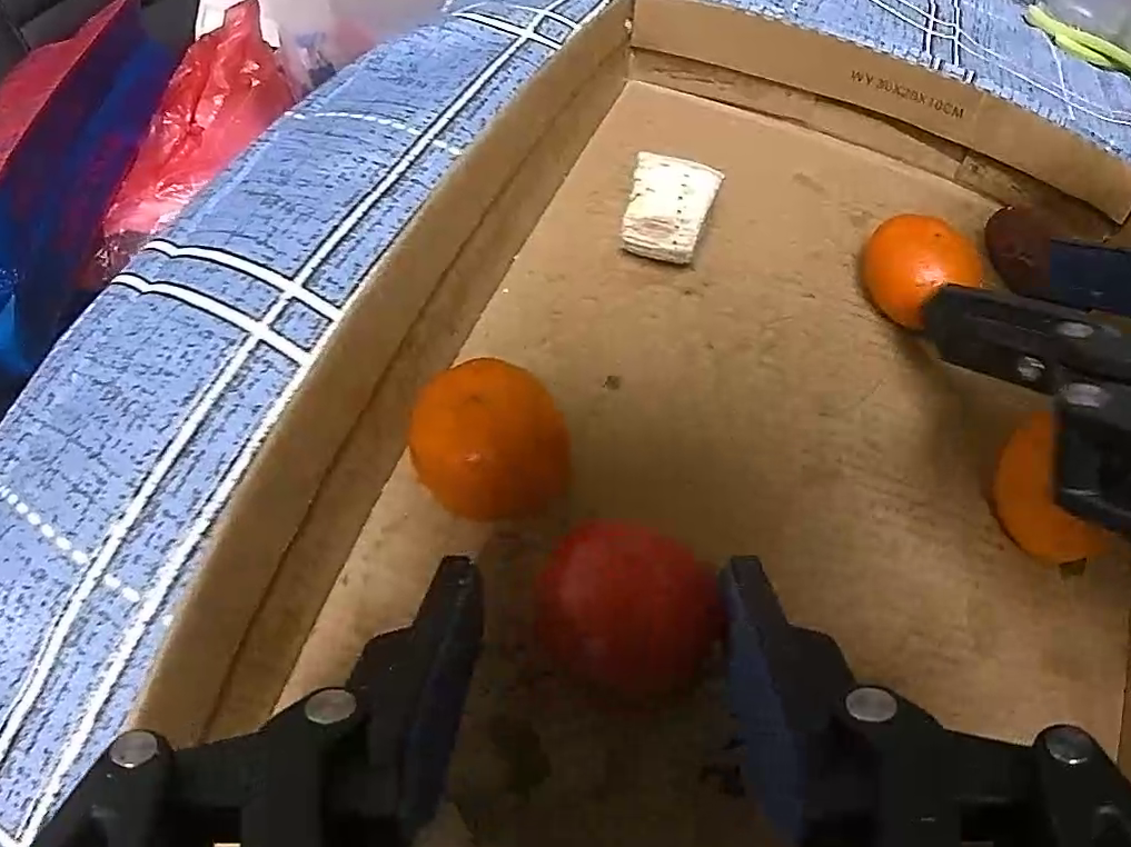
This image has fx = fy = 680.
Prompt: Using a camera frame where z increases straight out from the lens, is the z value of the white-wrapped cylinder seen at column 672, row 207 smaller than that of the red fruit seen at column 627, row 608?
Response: No

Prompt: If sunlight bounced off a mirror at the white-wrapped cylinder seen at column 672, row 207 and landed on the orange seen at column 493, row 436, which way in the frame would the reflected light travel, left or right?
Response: Left

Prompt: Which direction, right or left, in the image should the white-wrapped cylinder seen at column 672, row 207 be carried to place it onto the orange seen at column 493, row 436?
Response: Left

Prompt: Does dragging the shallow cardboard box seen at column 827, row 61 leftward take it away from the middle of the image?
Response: No

